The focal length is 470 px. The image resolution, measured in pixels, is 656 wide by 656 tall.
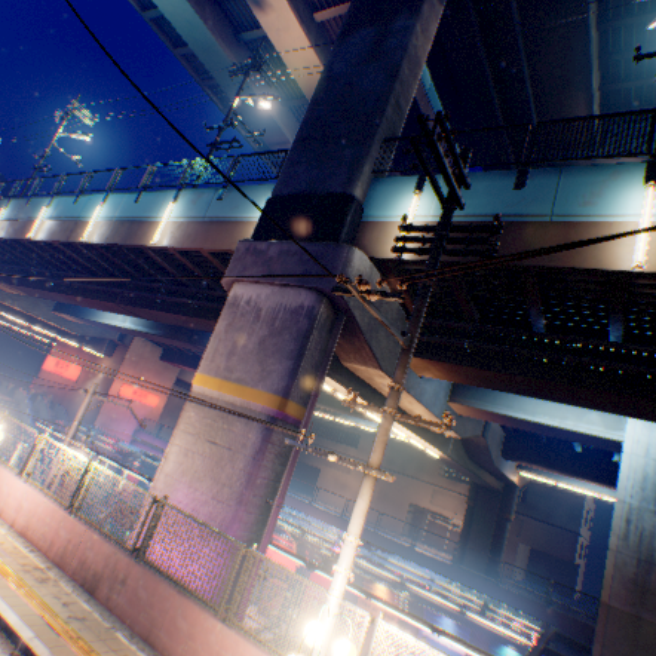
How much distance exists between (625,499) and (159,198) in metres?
19.5

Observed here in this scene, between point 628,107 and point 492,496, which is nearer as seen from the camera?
point 628,107

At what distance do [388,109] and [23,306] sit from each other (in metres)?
32.8

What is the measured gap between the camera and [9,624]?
24.8 feet

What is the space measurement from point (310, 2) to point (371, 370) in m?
19.8

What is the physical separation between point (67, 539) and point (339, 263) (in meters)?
8.92

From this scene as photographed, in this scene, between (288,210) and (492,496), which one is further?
(492,496)

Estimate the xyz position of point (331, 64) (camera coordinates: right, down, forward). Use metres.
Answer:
(0.09, -8.77, 15.59)

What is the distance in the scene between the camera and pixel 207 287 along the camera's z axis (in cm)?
2054

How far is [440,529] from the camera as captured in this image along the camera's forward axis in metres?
50.3

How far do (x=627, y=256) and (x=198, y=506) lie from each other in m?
10.7

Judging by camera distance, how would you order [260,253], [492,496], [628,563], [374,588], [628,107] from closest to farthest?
[260,253] → [628,563] → [628,107] → [374,588] → [492,496]

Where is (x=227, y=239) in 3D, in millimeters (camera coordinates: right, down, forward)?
(-3377, -2967, 15656)

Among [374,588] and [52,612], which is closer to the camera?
[52,612]

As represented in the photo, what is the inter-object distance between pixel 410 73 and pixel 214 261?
893 cm

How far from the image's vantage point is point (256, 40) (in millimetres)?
26671

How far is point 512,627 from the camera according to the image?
25388 mm

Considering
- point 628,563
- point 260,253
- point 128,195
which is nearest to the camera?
point 260,253

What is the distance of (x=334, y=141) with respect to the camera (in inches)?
551

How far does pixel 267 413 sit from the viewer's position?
11.3 metres

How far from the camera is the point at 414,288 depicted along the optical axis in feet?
45.6

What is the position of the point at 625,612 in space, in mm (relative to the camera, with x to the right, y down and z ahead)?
(8584, 8219, 14431)

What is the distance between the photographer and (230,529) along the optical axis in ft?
34.8
